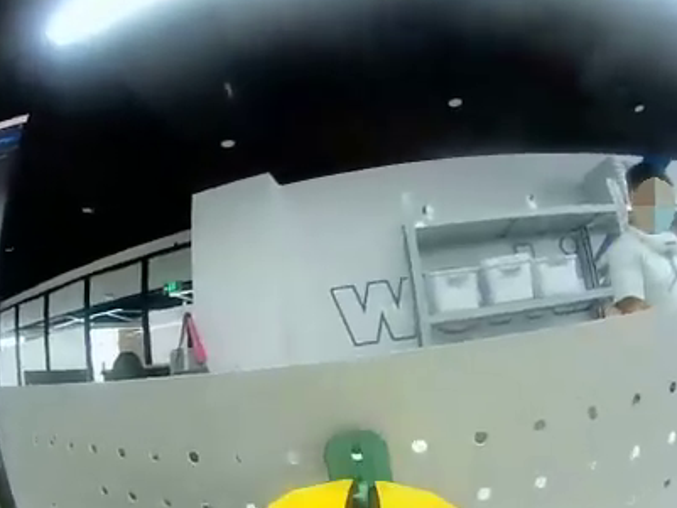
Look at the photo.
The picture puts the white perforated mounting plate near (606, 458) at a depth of 0.3 ft.
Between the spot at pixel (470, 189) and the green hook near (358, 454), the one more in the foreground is the green hook near (358, 454).
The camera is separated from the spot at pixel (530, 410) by 0.4 ft.
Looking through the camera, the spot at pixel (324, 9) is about 5.2 ft away.
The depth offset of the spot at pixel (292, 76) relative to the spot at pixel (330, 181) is -3.2 ft.
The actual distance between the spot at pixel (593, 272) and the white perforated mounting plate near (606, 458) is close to 9.9 ft.
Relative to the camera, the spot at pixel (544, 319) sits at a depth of 7.8 ft.
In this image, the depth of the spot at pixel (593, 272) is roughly 7.8 ft.
